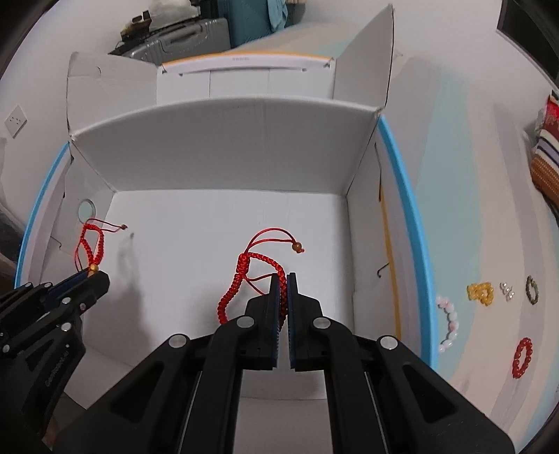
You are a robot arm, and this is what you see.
Say the depth of the surface at <164, 214>. In metres, please. Number only.
0.229
Say the depth of the surface at <416, 341>. In metres, please. Number only.
0.083
Say the depth of the surface at <299, 174>. In metres, please. Number only.
0.219
Say the depth of the surface at <291, 408>. In metres, please. Number only.
0.147
Say the depth of the surface at <350, 266>. In metres, please. Number only.
0.208
